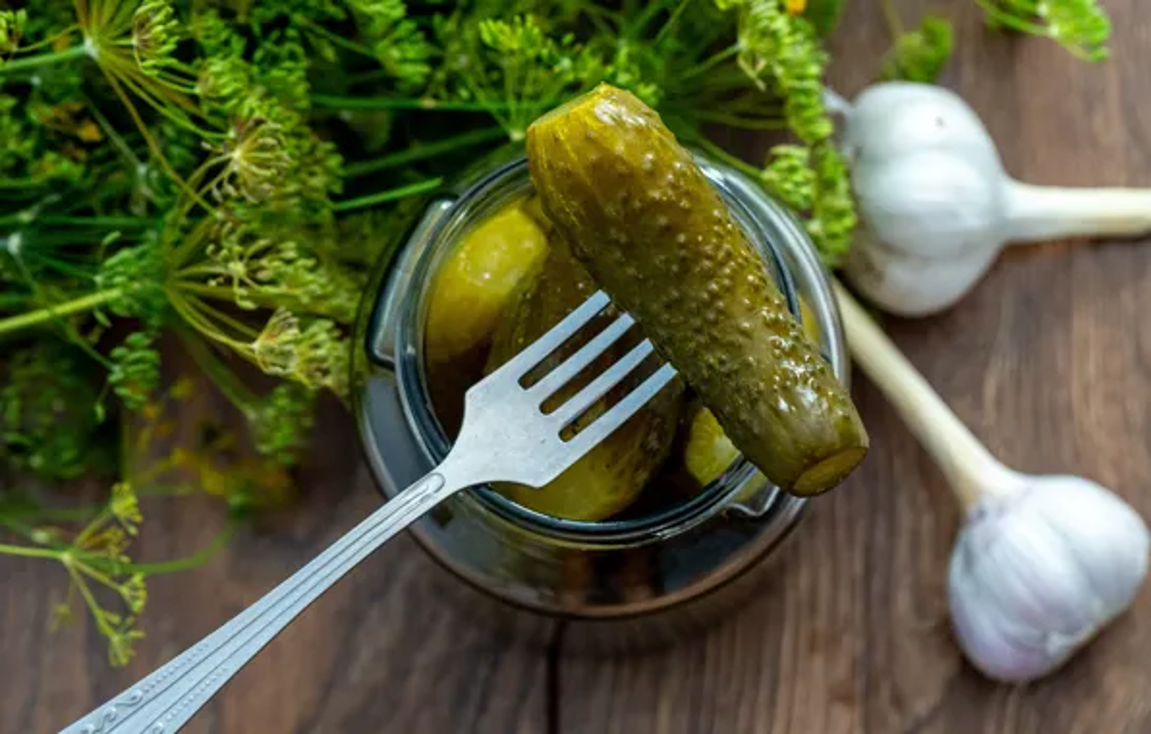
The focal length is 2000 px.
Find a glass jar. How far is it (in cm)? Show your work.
Location: (562, 551)
Edge pixels: (385, 261), (721, 613)
Apparent size = sqrt((721 - 385)^2 + (613 - 261)^2) = 487 px
Actual size: about 10.5 cm
Distance from the camera = focal length * actual size / apparent size = 2000 * 10.5 / 487 = 43.1 cm
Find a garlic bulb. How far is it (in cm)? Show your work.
Location: (1012, 534)
Edge pixels: (839, 286), (1090, 638)
Apparent size = sqrt((1090 - 839)^2 + (638 - 286)^2) = 432 px
Actual size: about 10.9 cm
Distance from the camera = focal length * actual size / apparent size = 2000 * 10.9 / 432 = 50.5 cm
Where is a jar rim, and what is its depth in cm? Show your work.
Location: (439, 437)
Edge pixels: (423, 252), (798, 507)
Apparent size = sqrt((798 - 423)^2 + (507 - 252)^2) = 453 px
Actual size: about 9.0 cm
Distance from the camera = focal length * actual size / apparent size = 2000 * 9.0 / 453 = 39.7 cm
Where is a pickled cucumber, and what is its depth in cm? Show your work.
Location: (694, 284)
Edge pixels: (562, 107), (837, 481)
Apparent size = sqrt((837 - 562)^2 + (481 - 107)^2) = 464 px
Actual size: about 8.5 cm
Distance from the camera = focal length * actual size / apparent size = 2000 * 8.5 / 464 = 36.6 cm
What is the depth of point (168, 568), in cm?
50.6
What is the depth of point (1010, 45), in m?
0.538
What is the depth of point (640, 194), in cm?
36.6
